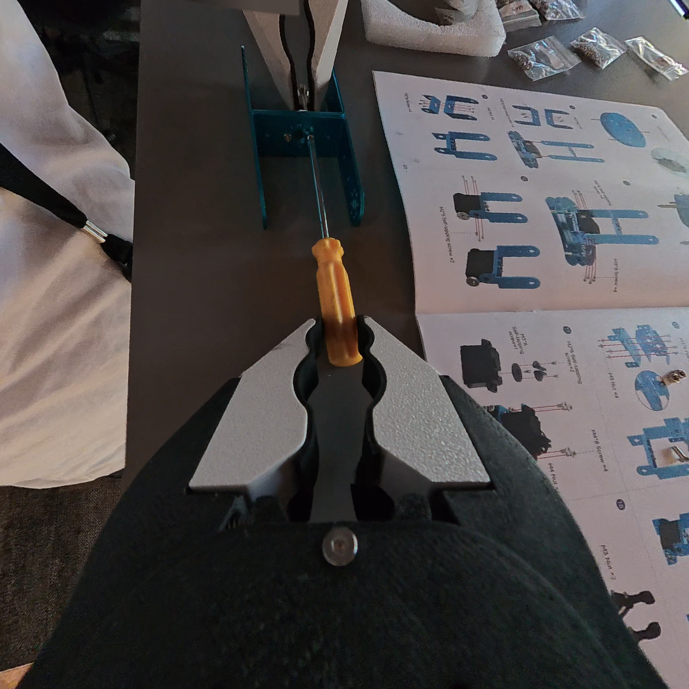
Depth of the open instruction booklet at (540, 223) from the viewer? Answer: About 7.4 inches from the camera.
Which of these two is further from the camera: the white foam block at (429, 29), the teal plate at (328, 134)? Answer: That's the white foam block.
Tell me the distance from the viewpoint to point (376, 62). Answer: About 9.1 inches from the camera.
